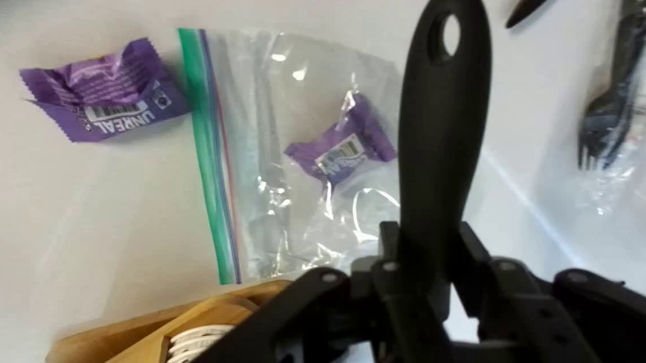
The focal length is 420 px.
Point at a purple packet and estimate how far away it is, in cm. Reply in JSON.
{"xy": [109, 94], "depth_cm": 22.0}
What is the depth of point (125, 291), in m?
0.328
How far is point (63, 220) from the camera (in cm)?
27.9
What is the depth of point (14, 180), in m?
0.255
